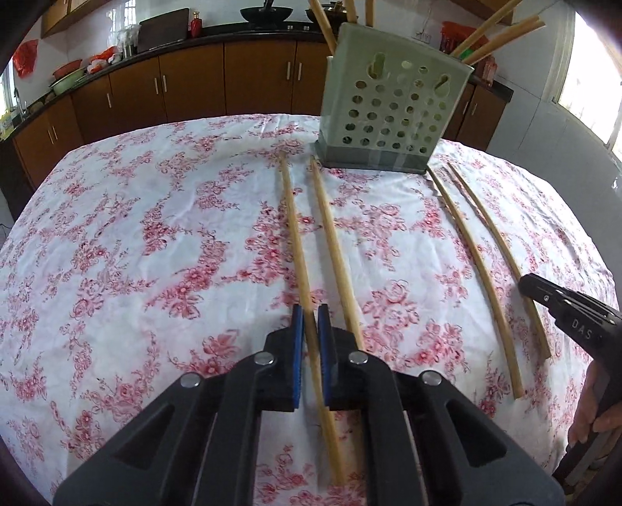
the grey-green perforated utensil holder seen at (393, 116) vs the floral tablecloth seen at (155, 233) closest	The floral tablecloth.
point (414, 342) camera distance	12.0 cm.
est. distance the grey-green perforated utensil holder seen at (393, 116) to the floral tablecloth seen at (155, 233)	21.7 cm.
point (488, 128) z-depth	118.9 cm.
